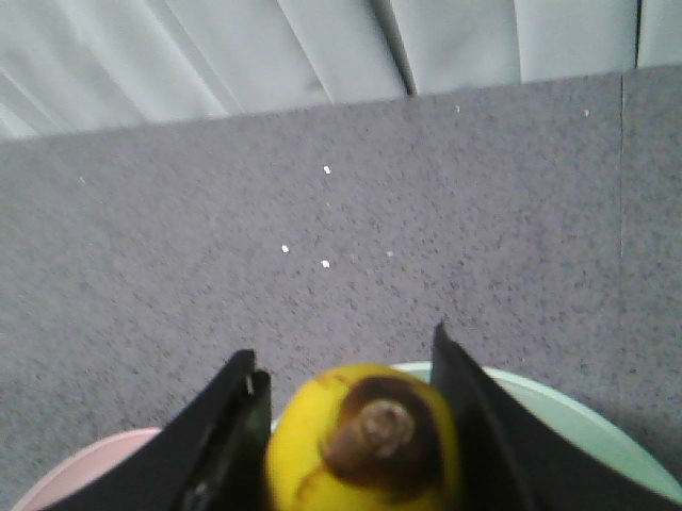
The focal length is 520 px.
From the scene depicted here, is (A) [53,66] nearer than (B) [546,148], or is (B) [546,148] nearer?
(B) [546,148]

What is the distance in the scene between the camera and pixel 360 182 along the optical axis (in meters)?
0.467

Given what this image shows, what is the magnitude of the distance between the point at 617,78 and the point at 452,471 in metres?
0.447

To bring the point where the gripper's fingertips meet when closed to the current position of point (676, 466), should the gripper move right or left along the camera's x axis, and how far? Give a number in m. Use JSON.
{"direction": "right", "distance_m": 0.161}

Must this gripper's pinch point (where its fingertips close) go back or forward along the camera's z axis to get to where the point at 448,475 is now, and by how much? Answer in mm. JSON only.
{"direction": "back", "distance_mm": 35}

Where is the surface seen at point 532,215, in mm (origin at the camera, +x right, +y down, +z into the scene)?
(140, -20, 379)

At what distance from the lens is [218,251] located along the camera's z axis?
47.5 cm

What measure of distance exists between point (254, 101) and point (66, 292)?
0.911 ft

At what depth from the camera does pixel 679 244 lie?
0.327 meters

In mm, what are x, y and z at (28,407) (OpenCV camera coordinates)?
(-255, 136, 437)

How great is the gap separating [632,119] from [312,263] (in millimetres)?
269

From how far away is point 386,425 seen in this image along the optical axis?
7.5 cm

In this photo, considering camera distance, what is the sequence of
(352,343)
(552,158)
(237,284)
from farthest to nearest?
1. (237,284)
2. (552,158)
3. (352,343)

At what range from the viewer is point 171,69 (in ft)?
1.923

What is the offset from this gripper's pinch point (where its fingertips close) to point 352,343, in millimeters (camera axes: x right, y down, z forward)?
(7, 38, 248)

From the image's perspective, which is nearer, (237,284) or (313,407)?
(313,407)

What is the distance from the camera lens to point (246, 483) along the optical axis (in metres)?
0.077

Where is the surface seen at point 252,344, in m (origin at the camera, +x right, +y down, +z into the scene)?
(-0.064, 0.076, 0.395)

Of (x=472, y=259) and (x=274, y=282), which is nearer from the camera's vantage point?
(x=472, y=259)

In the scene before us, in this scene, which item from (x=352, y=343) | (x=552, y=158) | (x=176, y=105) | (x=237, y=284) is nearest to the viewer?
(x=352, y=343)

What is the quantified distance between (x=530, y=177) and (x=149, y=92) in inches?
17.82

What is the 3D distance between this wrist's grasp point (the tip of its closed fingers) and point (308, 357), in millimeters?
259

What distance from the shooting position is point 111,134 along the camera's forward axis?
0.699 meters

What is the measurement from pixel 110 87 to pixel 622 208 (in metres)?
0.572

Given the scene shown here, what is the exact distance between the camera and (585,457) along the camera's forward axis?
0.071 meters

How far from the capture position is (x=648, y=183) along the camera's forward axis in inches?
14.28

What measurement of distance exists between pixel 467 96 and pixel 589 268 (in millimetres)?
221
